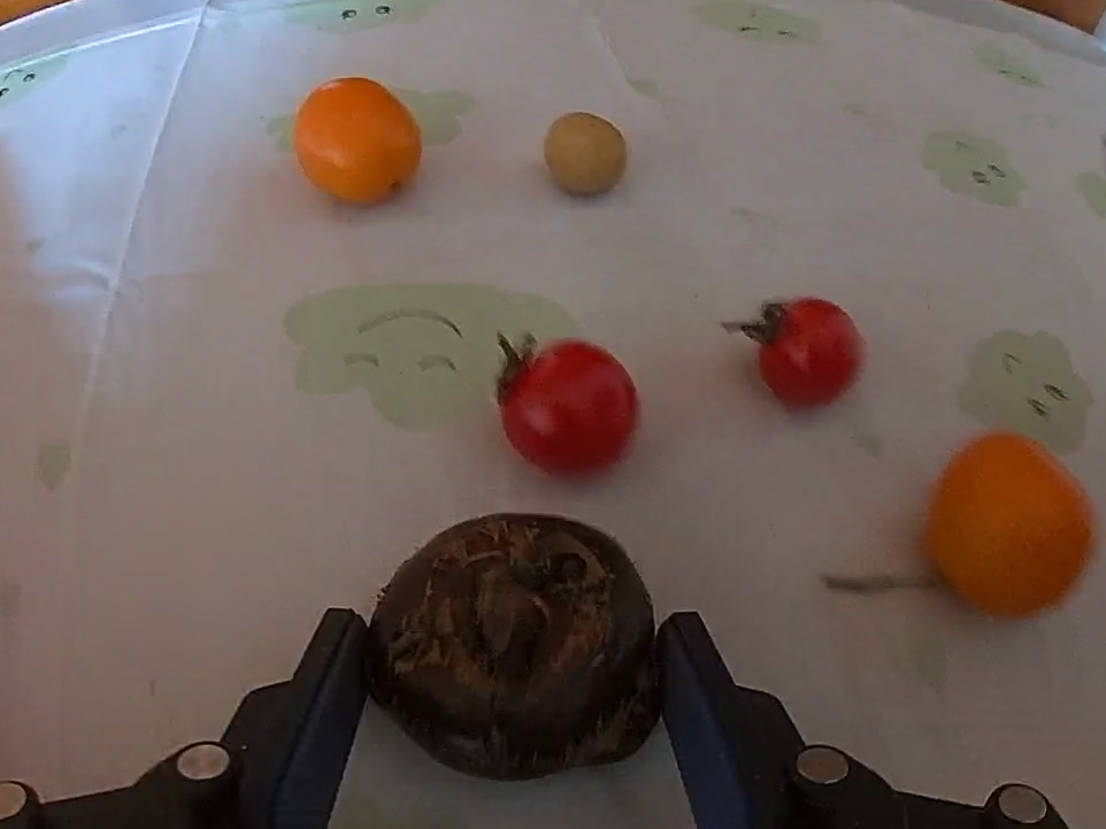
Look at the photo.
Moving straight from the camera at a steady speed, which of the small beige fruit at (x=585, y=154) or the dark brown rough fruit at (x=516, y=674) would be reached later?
the small beige fruit

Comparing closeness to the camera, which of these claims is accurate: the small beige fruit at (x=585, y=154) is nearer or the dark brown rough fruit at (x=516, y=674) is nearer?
the dark brown rough fruit is nearer

